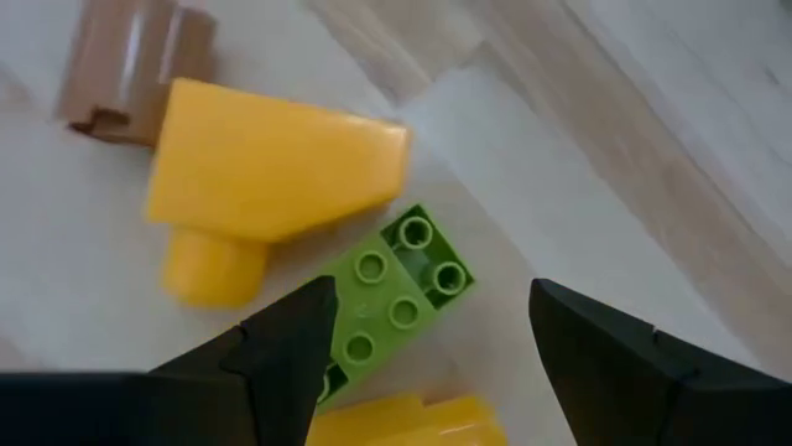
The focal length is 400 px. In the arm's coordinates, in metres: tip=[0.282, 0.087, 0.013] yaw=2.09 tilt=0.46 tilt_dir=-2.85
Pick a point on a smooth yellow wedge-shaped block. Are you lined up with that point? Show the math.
Smooth yellow wedge-shaped block: at (266, 167)
Where the gripper would land: (431, 290)
Error right in the image ~ -0.045 m
Error up in the image ~ 0.032 m
Image right, in the arm's axes = (cos(yaw), sin(yaw)) = (cos(2.09), sin(2.09)) = (-0.496, 0.868)
Image up, in the arm's axes = (-sin(yaw), cos(yaw)) = (-0.868, -0.496)
Move = error right * image right + error up * image up = -0.045 * (-0.496, 0.868) + 0.032 * (-0.868, -0.496) = (-0.005, -0.055) m
Target = tip + move = (0.282, 0.087) + (-0.005, -0.055) = (0.277, 0.032) m
Length of the move = sqrt((-0.005)**2 + (-0.055)**2) = 0.055 m
Lined up (within 0.02 m)? 0.055 >= 0.02, so no
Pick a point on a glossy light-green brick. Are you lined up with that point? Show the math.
Glossy light-green brick: at (390, 297)
Where the gripper would land: (431, 290)
Error right in the image ~ -0.012 m
Error up in the image ~ -0.002 m
Image right, in the arm's axes = (cos(yaw), sin(yaw)) = (cos(2.09), sin(2.09)) = (-0.496, 0.868)
Image up, in the arm's axes = (-sin(yaw), cos(yaw)) = (-0.868, -0.496)
Move = error right * image right + error up * image up = -0.012 * (-0.496, 0.868) + (-0.002) * (-0.868, -0.496) = (0.008, -0.009) m
Target = tip + move = (0.282, 0.087) + (0.008, -0.009) = (0.290, 0.078) m
Length of the move = sqrt(0.008**2 + (-0.009)**2) = 0.012 m
Lined up (within 0.02 m)? 0.012 < 0.02, so yes
